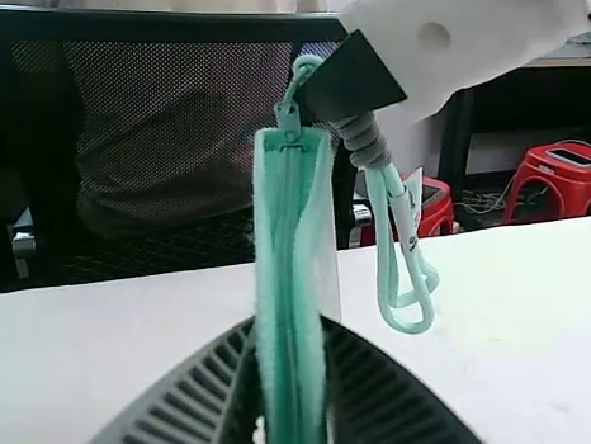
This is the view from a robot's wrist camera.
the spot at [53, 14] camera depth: 65.6 centimeters
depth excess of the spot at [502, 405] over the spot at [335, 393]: 28.8 centimeters
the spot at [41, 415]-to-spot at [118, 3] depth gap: 34.5 centimeters
